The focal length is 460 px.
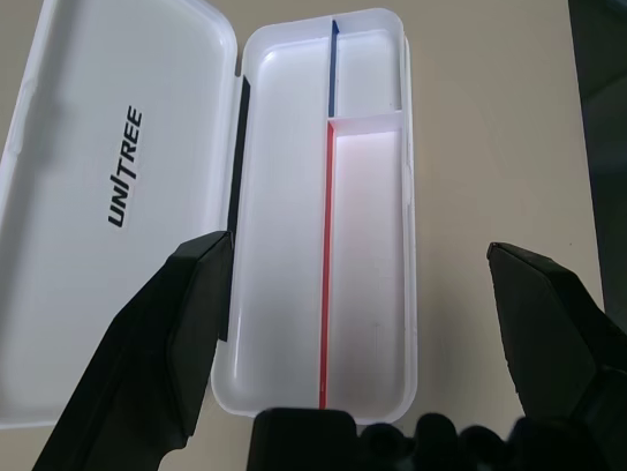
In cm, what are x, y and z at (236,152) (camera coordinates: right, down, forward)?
(-3.8, -4.2, 22.8)

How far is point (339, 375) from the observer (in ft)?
0.63

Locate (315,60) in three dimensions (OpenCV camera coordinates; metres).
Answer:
(0.001, -0.095, 0.244)

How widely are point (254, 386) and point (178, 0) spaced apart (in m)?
0.19

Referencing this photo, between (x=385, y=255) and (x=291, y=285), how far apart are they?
0.148ft

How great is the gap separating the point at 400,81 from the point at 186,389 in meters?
0.19

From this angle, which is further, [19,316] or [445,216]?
[445,216]

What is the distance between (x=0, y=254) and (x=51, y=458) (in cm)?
11.4

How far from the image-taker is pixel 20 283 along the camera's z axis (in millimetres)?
156

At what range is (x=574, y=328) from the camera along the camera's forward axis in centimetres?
8.0

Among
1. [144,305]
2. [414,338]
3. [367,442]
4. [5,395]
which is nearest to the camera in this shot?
[367,442]

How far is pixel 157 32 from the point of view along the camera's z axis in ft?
0.71

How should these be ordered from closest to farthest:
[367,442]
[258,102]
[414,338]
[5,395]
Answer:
[367,442] < [5,395] < [414,338] < [258,102]

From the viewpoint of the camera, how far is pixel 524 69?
8.20 inches

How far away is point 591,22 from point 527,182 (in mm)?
1048

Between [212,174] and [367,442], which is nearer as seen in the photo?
[367,442]

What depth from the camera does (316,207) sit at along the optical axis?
0.22 metres

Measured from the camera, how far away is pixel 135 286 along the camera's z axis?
0.19 meters

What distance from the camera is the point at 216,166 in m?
0.22

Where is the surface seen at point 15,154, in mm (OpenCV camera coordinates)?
(-103, -28, 159)

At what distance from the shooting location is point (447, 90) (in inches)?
8.55

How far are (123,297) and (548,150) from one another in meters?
0.19
